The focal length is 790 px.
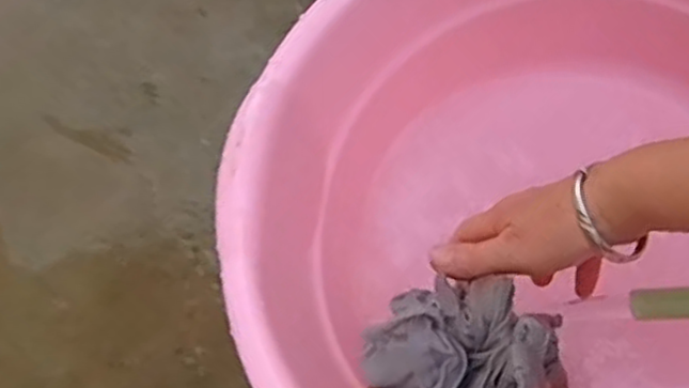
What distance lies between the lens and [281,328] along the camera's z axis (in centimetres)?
44.5

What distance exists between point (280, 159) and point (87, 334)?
268 mm

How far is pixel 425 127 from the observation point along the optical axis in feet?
1.901

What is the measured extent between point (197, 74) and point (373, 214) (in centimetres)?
23.5

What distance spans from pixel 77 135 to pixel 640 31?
0.467 meters

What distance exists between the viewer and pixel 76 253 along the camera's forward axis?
0.681 m

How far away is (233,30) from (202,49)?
0.103 feet

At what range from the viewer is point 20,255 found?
69.0 centimetres

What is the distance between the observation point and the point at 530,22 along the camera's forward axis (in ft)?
1.797

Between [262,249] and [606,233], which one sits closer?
[606,233]

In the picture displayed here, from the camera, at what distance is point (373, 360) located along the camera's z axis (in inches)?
14.67

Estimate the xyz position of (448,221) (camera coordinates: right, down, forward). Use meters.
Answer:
(0.078, 0.020, 0.577)

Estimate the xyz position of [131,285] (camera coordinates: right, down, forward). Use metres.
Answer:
(-0.157, 0.071, 0.662)

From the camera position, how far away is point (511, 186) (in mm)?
579

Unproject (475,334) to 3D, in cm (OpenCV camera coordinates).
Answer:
(6.3, 6.6, 36.7)

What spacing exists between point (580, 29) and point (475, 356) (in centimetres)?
28.3

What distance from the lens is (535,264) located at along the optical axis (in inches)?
15.22

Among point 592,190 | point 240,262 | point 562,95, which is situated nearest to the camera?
point 592,190

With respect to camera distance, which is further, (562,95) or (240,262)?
(562,95)

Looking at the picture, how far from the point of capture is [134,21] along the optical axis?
75.3cm

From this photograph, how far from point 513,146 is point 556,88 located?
0.055m

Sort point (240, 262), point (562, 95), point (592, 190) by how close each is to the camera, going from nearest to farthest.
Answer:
point (592, 190) < point (240, 262) < point (562, 95)

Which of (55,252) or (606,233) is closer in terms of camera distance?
(606,233)
